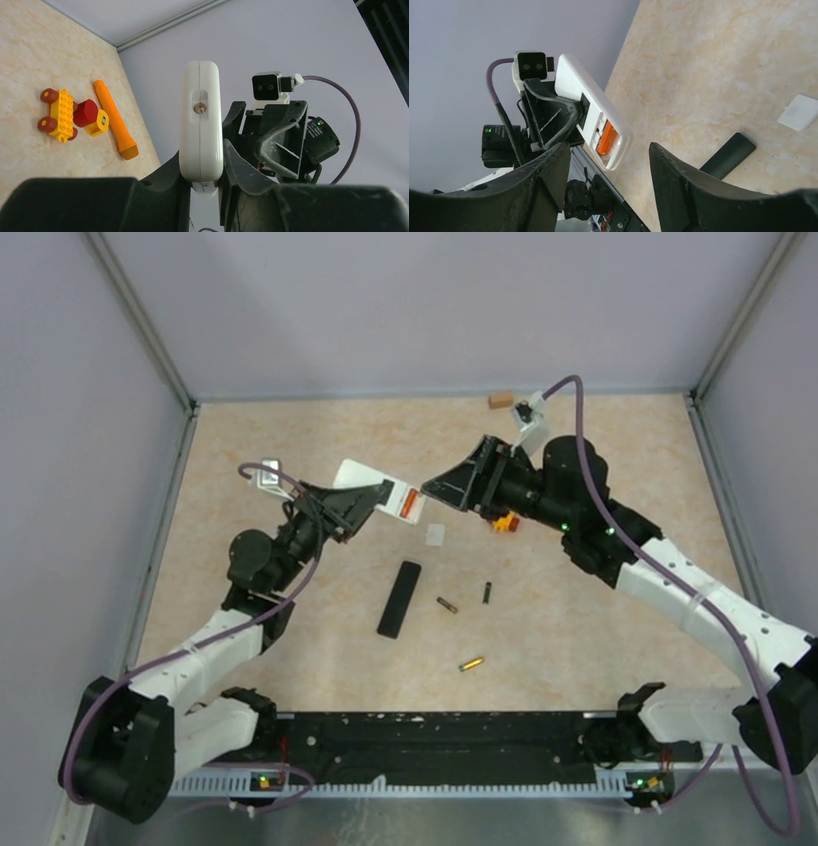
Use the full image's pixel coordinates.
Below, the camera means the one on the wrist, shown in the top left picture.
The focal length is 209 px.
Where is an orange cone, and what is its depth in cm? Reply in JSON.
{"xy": [115, 121], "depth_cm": 56.3}
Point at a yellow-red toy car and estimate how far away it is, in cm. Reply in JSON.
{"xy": [60, 113], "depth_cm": 38.4}
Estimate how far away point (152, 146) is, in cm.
80.3
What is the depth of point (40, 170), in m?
0.333
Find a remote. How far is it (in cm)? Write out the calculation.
Position in the image: (200, 121)
Opposite edges: (180, 129), (222, 129)
Apparent size = 222 - 180 = 42 px
Real size ~ 1.7 cm
Distance from the camera = focal length * real size / apparent size = 209 * 1.7 / 42 = 8.5 cm
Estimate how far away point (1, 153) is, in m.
0.291
